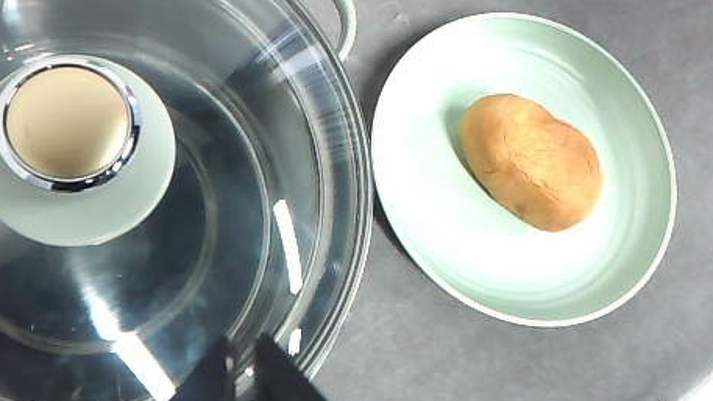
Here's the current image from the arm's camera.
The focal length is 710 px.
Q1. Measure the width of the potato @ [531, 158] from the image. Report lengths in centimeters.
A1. approx. 6.1 cm

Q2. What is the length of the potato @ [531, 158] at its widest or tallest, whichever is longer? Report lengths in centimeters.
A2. approx. 9.3 cm

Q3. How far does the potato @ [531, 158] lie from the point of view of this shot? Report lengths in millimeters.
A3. approx. 425 mm

